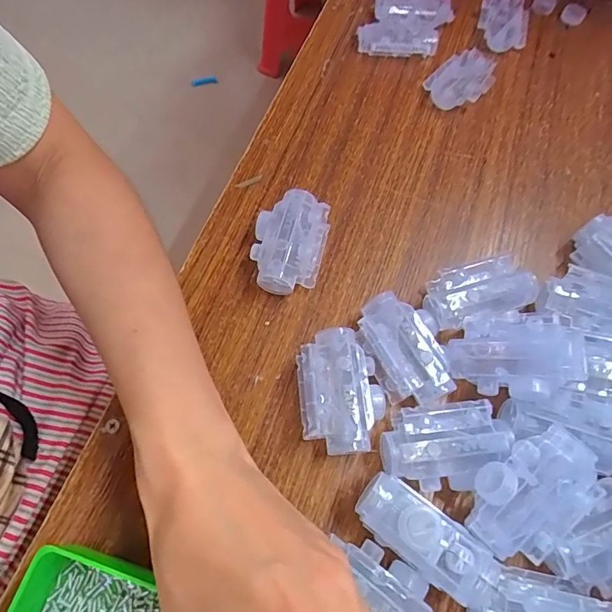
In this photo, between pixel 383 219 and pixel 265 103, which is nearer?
pixel 383 219

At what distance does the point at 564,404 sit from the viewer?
0.815ft

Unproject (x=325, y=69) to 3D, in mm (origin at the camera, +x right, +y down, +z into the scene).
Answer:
(17, -206, 389)

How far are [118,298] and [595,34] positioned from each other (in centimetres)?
46.6

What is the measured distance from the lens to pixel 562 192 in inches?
13.23

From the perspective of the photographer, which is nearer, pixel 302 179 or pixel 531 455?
pixel 531 455

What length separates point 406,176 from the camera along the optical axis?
33.7 cm

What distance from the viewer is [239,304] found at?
294mm

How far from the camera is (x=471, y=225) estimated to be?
12.80 inches

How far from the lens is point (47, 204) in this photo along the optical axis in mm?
271

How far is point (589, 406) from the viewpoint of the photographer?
0.249m

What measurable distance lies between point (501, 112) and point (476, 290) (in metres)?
0.184

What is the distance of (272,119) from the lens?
356mm

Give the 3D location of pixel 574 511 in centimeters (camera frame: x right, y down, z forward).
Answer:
(13.3, 10.1, 22.1)

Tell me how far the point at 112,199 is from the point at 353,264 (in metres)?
0.161

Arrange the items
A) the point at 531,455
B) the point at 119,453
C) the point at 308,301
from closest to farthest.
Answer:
the point at 531,455 < the point at 119,453 < the point at 308,301

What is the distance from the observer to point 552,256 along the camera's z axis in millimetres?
317

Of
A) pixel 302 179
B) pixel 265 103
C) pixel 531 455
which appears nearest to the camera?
pixel 531 455

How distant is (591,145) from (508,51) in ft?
0.364

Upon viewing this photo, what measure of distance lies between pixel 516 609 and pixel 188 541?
16.0 cm

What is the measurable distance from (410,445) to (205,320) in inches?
5.76

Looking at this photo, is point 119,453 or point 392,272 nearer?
point 119,453

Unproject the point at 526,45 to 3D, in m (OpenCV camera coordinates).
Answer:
(0.192, -0.226, 0.389)
